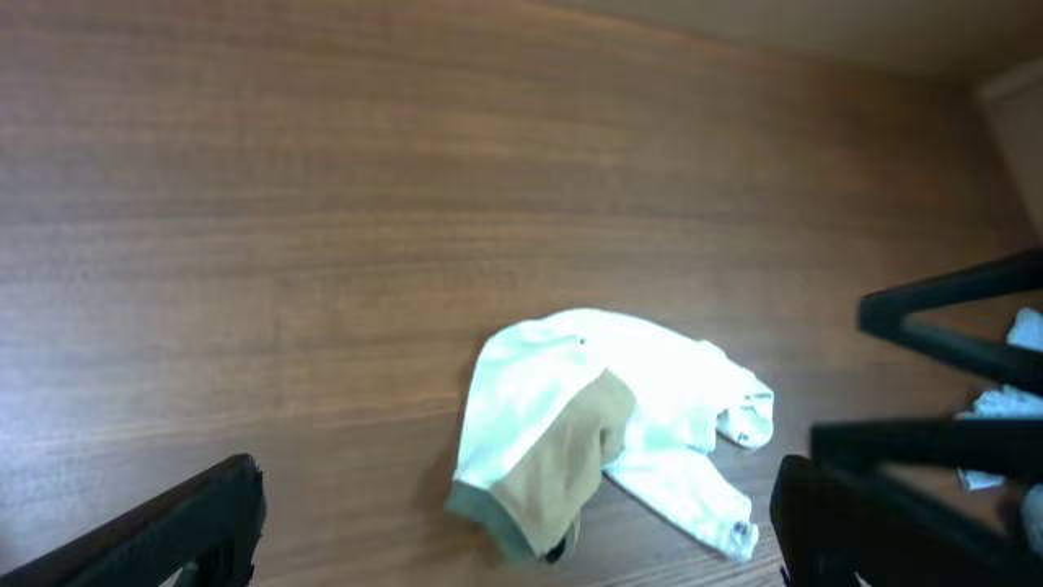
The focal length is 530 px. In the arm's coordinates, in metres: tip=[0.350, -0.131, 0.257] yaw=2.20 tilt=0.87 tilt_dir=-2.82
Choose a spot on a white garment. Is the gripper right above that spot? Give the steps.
White garment: pixel (701, 397)
Spot straight below the gripper: (372, 486)
Error right in the picture: about 0.252 m
Error up in the picture: about 0.073 m
Picture right, in the arm's axes = (cos(yaw), sin(yaw)) = (cos(2.20), sin(2.20)) = (-0.589, 0.808)
Picture up, in the arm's axes = (-sin(yaw), cos(yaw)) = (-0.808, -0.589)
Move = error right * picture right + error up * picture up = 0.252 * (-0.589, 0.808) + 0.073 * (-0.808, -0.589) = (-0.207, 0.161) m
Target = tip + move = (0.350, -0.131) + (-0.207, 0.161) = (0.143, 0.030) m
Distance to move = sqrt((-0.207)^2 + 0.161^2) = 0.262 m
Lined up (within 0.02 m)? 0.262 >= 0.02, so no
